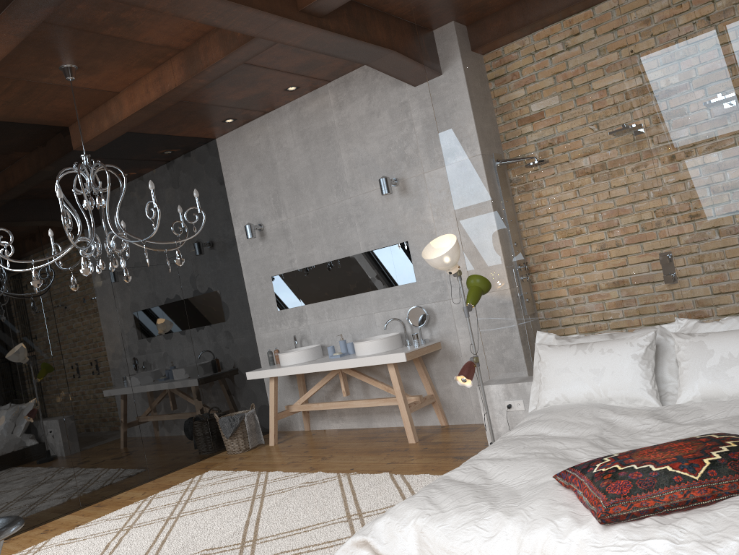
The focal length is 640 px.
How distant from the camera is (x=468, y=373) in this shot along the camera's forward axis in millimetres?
4230

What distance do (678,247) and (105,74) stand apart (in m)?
4.28

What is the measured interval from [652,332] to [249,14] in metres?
2.97

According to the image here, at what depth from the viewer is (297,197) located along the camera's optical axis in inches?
259

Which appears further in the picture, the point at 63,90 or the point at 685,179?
the point at 63,90

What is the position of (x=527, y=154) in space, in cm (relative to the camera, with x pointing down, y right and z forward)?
(-84, 108, 437)

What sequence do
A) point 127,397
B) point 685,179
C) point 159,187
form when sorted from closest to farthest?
point 685,179 < point 127,397 < point 159,187

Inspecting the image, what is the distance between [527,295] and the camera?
14.7ft

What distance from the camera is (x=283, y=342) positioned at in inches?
273

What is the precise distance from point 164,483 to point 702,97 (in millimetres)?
5174

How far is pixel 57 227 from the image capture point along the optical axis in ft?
18.6

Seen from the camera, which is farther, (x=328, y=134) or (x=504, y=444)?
(x=328, y=134)

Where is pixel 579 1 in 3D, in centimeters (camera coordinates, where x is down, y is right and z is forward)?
(-174, 133, 405)

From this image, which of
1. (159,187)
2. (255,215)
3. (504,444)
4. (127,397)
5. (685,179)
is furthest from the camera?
(255,215)

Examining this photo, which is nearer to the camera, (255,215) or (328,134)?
(328,134)

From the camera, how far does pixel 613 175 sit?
159 inches

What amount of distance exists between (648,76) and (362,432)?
3962 mm

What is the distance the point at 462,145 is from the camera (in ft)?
15.3

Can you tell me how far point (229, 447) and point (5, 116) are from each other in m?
3.61

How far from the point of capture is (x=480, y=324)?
4.72 metres

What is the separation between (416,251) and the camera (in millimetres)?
5757

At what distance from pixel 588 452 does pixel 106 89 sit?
14.9 ft

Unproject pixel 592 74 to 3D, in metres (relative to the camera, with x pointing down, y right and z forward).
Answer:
(-1.28, 1.41, 4.05)
